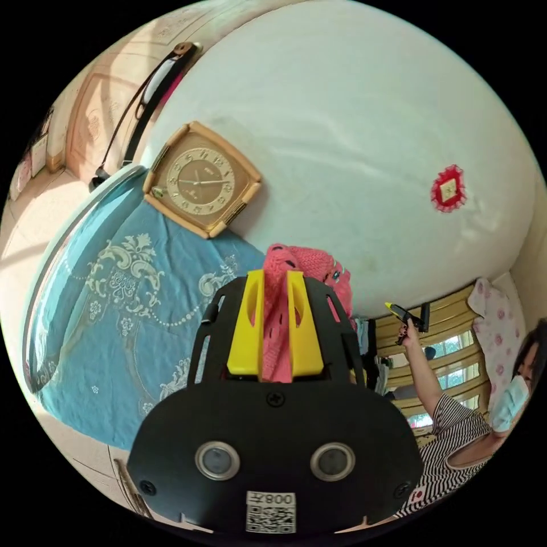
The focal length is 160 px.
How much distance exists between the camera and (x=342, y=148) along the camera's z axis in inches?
15.10

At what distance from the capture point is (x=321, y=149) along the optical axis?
15.66 inches

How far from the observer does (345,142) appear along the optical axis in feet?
1.20
